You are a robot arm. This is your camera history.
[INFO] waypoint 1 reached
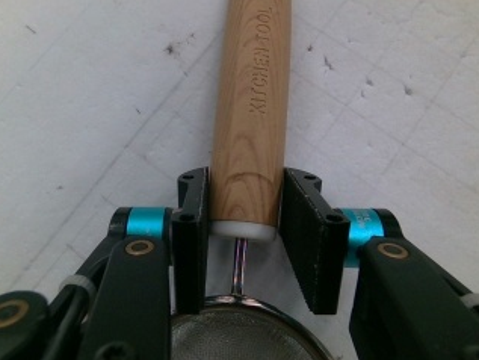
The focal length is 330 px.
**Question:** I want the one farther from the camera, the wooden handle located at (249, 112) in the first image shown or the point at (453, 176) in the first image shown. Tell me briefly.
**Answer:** the point at (453, 176) in the first image shown

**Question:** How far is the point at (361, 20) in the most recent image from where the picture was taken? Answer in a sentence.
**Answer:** The point at (361, 20) in the most recent image sits about 129 mm away.

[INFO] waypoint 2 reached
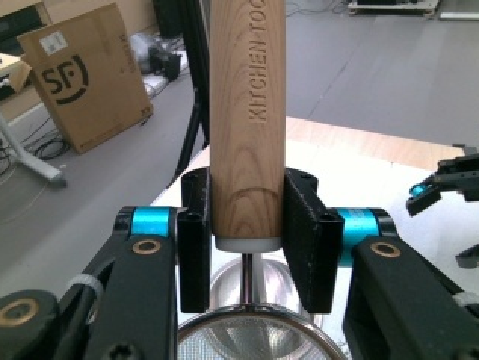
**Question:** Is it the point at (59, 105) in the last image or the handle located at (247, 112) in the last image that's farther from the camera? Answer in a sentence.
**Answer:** The point at (59, 105) in the last image is farther.

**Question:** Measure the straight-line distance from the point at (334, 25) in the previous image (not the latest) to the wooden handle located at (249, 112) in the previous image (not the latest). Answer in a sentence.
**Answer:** That's roughly 67 mm.

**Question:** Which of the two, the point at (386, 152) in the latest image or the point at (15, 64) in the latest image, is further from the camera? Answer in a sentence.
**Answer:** The point at (15, 64) in the latest image is deeper.

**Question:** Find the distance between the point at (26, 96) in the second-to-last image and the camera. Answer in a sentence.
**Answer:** The camera is 117 mm from the point at (26, 96) in the second-to-last image.

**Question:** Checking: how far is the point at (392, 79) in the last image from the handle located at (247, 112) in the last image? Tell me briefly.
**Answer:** Roughly 2139 mm.

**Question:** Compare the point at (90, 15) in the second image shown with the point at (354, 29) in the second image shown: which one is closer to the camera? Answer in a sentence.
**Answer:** The nearer one is the point at (90, 15) in the second image shown.

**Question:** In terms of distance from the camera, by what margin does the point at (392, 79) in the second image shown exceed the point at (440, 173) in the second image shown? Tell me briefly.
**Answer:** 1563 mm behind.

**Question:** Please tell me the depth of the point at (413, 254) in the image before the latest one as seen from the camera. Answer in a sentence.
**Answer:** It's about 67 mm away.

